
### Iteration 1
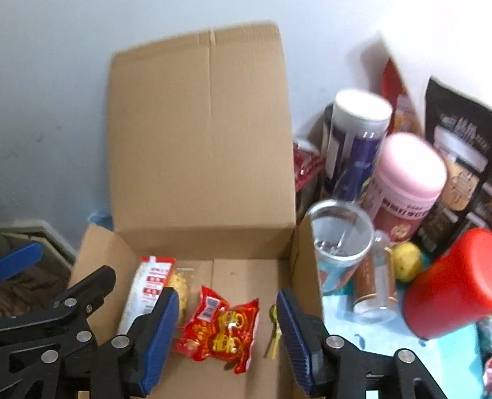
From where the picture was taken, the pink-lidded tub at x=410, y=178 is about 249mm away.
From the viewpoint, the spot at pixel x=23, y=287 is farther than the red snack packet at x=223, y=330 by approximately 264mm.
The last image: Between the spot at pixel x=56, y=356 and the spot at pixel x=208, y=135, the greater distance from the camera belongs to the spot at pixel x=208, y=135.

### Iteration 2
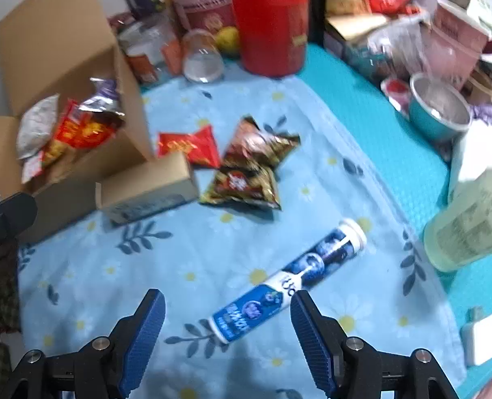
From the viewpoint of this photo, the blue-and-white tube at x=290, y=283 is 182mm away.
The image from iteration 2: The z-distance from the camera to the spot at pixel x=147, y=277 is 223mm.
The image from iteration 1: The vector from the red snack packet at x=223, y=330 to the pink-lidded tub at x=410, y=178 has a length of 282mm.
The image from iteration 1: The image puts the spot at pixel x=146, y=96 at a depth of 271mm.
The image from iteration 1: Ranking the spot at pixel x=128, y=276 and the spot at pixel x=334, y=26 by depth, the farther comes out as the spot at pixel x=128, y=276.
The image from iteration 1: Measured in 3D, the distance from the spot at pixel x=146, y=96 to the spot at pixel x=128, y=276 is 248mm.
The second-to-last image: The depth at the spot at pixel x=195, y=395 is 228mm.
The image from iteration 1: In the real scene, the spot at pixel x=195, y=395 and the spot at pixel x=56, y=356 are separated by 256mm, point to point.
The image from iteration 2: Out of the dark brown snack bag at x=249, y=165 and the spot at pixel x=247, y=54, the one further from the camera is the spot at pixel x=247, y=54.
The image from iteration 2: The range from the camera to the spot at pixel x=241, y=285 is 210mm.
